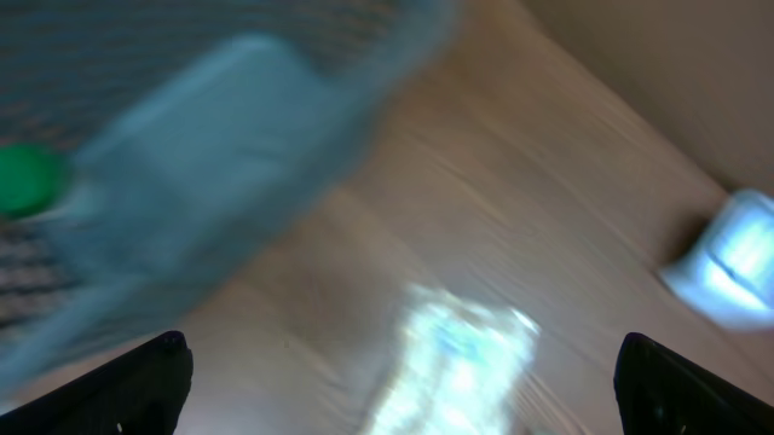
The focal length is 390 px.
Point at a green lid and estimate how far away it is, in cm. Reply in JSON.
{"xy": [33, 181], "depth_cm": 35.9}
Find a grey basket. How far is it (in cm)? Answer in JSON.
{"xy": [92, 52], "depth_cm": 36.8}
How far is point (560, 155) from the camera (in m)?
0.534
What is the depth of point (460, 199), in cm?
50.8
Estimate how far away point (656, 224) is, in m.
0.522
